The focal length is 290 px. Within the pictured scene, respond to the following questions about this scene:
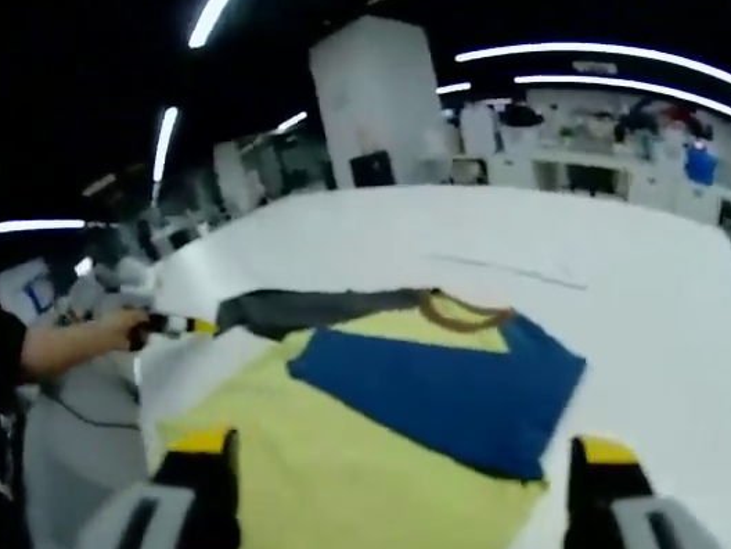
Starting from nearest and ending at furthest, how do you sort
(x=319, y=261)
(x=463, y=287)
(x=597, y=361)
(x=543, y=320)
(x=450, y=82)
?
(x=597, y=361)
(x=543, y=320)
(x=463, y=287)
(x=319, y=261)
(x=450, y=82)

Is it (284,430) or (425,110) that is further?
(425,110)

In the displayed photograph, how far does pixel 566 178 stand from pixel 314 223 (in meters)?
2.888

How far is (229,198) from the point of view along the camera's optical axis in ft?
17.119

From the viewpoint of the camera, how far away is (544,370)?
9.19 inches

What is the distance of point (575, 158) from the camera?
1.739m

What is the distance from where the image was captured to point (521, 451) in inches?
6.57

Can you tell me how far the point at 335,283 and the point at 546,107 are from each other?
253.11 inches

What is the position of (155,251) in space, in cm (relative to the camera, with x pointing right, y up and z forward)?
(-356.3, 46.9, 396.8)

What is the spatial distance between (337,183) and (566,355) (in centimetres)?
337.0

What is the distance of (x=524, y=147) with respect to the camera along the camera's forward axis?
1951mm

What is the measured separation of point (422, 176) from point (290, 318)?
2.898 meters

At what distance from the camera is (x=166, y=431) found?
0.879 feet

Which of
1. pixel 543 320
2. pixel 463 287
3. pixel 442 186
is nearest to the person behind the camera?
pixel 543 320

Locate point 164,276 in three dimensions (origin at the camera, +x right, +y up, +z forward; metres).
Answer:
(-0.861, 0.012, 1.021)

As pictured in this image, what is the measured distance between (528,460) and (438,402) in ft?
0.332

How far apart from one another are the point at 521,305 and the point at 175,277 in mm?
1087

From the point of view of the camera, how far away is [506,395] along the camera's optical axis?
22.3 cm

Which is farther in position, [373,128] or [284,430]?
[373,128]

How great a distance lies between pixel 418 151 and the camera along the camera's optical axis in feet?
9.577

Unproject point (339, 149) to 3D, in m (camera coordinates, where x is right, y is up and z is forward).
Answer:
(-0.317, 1.430, 3.089)

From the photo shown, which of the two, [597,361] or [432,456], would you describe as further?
[597,361]

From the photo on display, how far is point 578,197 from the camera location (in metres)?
0.736
